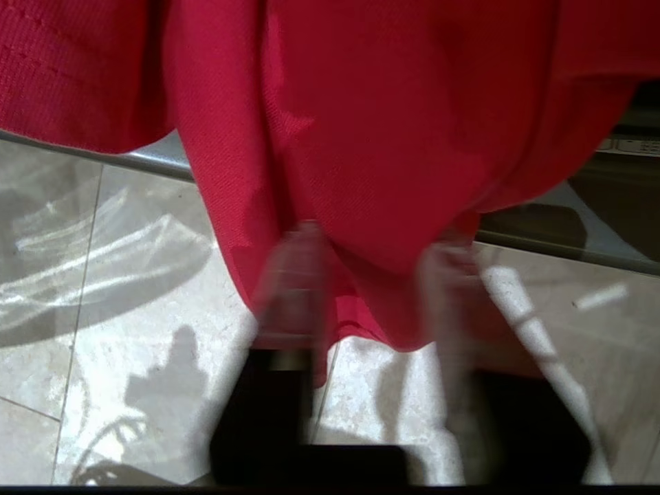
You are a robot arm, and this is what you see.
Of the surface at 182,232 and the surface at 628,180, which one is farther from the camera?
the surface at 182,232
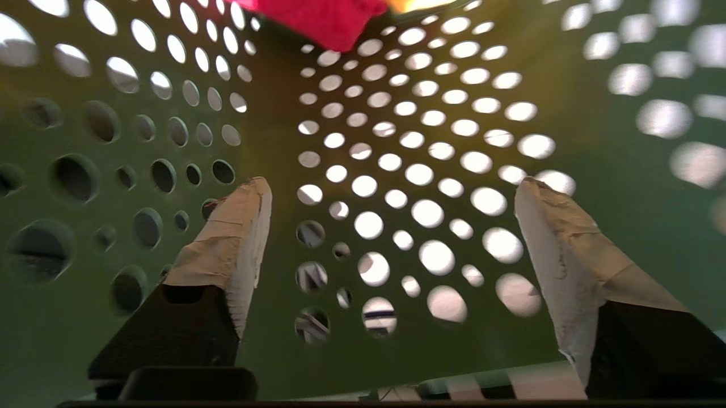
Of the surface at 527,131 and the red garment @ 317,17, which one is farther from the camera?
the red garment @ 317,17
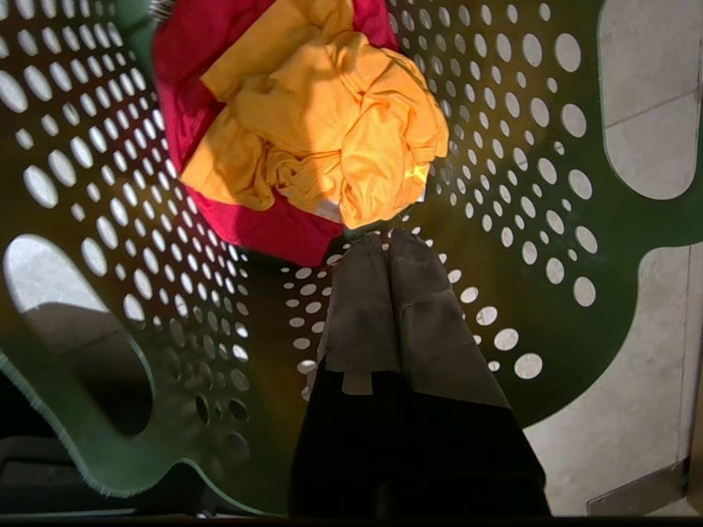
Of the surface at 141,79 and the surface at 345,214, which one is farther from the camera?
the surface at 345,214
